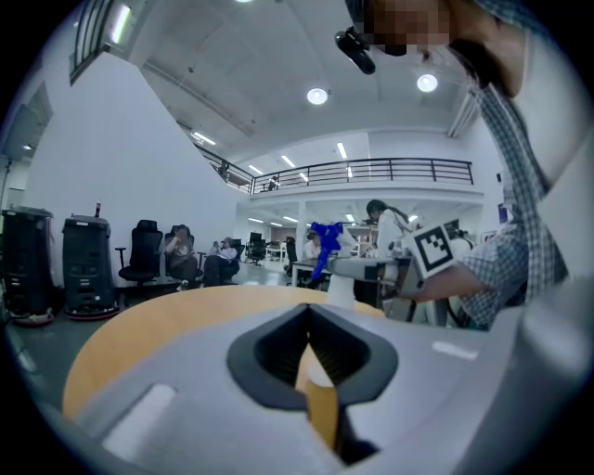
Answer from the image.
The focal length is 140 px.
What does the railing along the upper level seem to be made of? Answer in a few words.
Dark painted metal
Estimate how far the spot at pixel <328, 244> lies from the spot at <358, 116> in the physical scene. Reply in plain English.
Close to 4.42 meters.
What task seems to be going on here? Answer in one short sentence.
A gripper is being held over a round table, seemingly closing its jaws on a small yellowish object.
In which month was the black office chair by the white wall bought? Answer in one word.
Unknown
